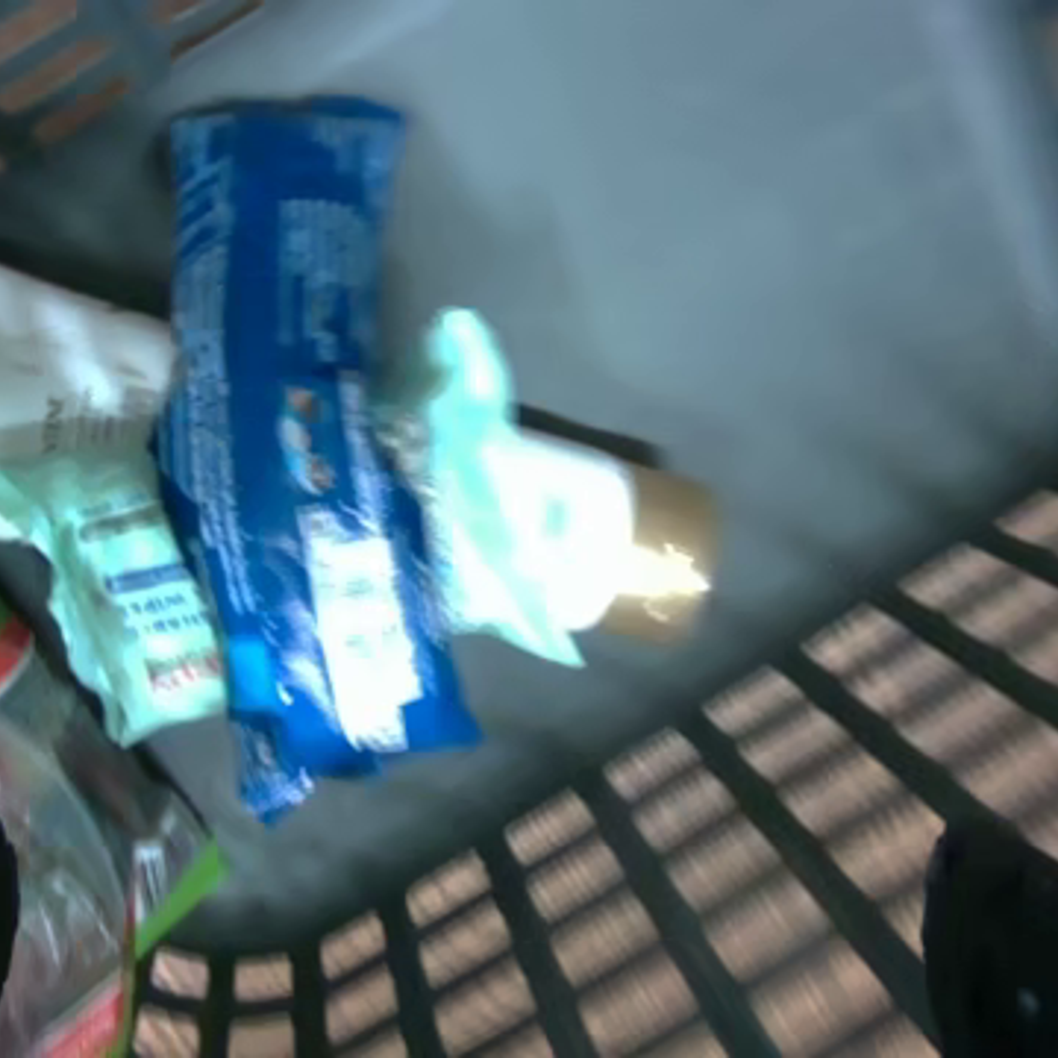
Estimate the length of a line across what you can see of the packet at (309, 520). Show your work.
Real size ≈ 16.5 cm
Opposite edges: (258, 105), (340, 773)
Size in the image = √((340 − 258)² + (773 − 105)²) = 673 px
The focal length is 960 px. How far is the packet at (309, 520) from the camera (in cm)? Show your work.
Distance = focal length × real size ÷ size in the image = 960 × 16.5 ÷ 673 = 23.5 cm
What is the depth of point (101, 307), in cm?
25.2
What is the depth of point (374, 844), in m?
0.307
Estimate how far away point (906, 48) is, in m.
0.282
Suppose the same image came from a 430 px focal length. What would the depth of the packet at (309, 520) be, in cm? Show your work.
Distance = focal length × real size ÷ size in the image = 430 × 16.5 ÷ 673 = 10.5 cm
